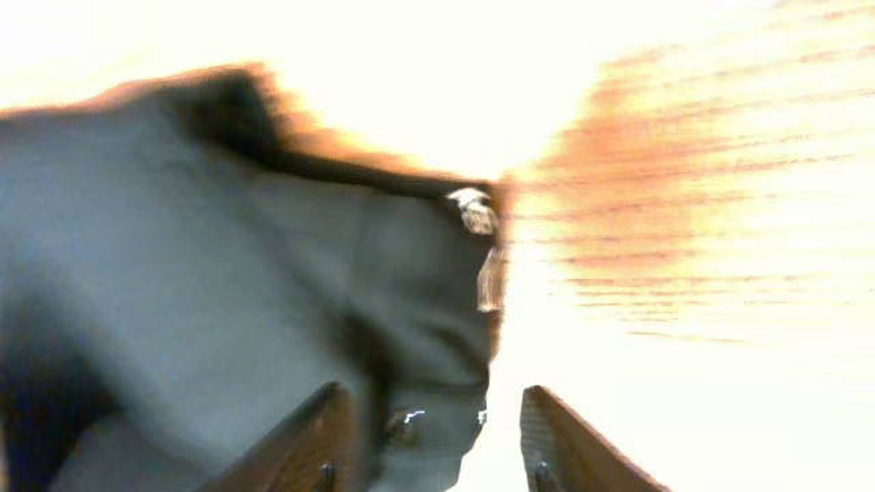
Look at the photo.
Q: Work out how the tool tip must move in its own frame to touch the logo @ [475, 209]. Round it.
A: 2cm right, 1cm up and 9cm forward.
Q: What's the along-axis gap between the gripper tips and the garment @ [234, 275]? Round it.
A: 7cm.
Q: What direction, left or right, puts the gripper in line with the garment @ [234, 275]?
A: Left.
